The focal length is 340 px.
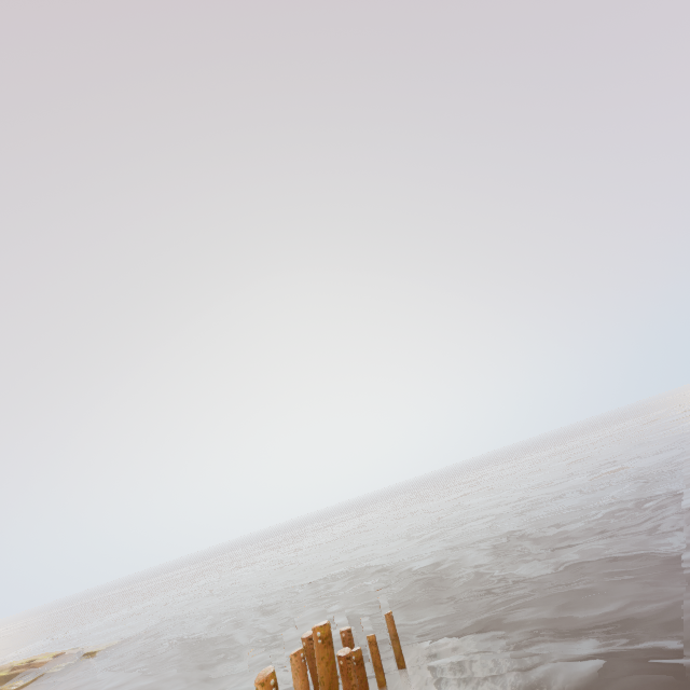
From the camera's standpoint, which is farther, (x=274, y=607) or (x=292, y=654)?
(x=274, y=607)

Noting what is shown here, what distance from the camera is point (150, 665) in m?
17.8

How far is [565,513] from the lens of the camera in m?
19.9

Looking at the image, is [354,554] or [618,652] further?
[354,554]

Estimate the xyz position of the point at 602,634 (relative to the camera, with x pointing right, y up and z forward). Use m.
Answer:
(5.93, -6.68, 7.96)

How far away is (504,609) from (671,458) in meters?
23.7

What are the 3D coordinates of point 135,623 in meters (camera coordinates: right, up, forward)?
(-20.65, -27.44, 33.97)

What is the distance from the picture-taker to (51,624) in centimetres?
7231

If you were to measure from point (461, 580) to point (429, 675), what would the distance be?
22.6 feet

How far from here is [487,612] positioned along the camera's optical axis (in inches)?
431

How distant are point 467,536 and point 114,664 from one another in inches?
887

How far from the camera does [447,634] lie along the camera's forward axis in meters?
10.4

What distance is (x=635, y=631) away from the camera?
7.68 meters

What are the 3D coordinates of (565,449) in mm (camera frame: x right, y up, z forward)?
(46212, -21807, 72312)

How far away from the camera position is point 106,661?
20.3 metres

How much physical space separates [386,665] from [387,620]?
161 inches

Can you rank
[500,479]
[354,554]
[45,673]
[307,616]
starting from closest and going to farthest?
[307,616]
[45,673]
[354,554]
[500,479]

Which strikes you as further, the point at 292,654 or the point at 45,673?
the point at 45,673

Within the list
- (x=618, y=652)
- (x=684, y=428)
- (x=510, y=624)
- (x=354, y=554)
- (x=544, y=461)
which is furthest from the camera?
(x=544, y=461)

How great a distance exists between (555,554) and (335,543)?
3503 cm

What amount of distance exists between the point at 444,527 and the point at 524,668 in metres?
22.8

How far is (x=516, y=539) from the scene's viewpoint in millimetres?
17984

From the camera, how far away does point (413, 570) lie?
61.6 feet
